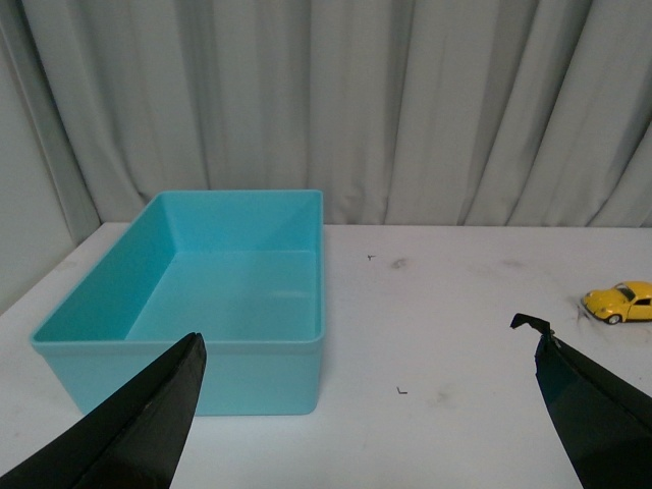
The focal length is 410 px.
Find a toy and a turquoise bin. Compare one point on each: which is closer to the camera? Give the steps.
Toy: at (626, 301), depth ≈ 47.6 cm
Turquoise bin: at (238, 292), depth ≈ 54.4 cm
Comparison: 47.6 < 54.4
Answer: toy
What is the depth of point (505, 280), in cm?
58.6
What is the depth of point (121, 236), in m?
0.48
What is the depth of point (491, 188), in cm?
65.0
